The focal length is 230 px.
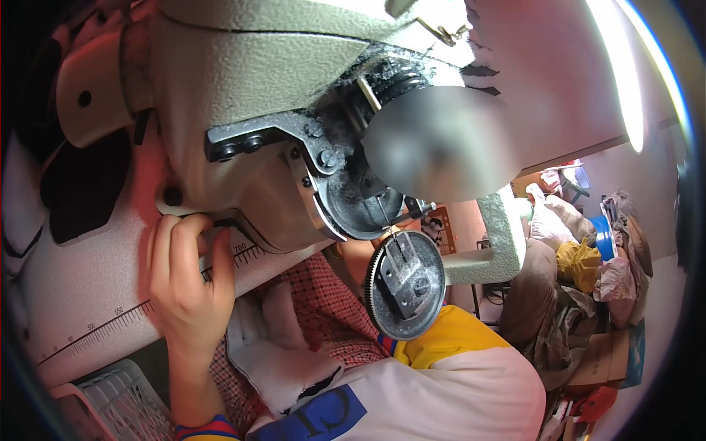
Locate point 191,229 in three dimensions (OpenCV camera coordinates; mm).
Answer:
(-99, 9, 117)

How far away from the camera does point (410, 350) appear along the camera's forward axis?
0.883ft

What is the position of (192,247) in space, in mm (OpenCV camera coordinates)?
(-97, 20, 114)

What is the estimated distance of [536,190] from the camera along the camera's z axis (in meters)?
1.689

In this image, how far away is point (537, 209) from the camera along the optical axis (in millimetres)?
1534

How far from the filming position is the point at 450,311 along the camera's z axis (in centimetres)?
27.4

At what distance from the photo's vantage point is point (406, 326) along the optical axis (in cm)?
10.7

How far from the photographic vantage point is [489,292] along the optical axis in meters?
1.766

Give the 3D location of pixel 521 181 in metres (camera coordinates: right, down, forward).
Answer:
(1.872, -0.370, 1.916)

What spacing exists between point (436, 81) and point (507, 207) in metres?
0.070

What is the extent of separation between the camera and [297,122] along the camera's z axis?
0.242 ft

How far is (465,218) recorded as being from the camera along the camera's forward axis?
1748 millimetres

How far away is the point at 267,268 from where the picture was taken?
0.211m
